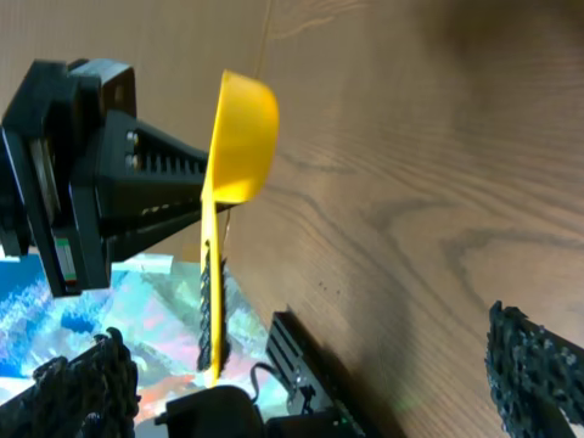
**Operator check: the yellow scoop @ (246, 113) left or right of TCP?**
I'm going with left.

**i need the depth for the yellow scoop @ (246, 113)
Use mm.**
The yellow scoop @ (246, 113) sits about 176 millimeters away.

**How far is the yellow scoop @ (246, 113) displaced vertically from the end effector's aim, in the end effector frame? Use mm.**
A correction of 40 millimeters up.

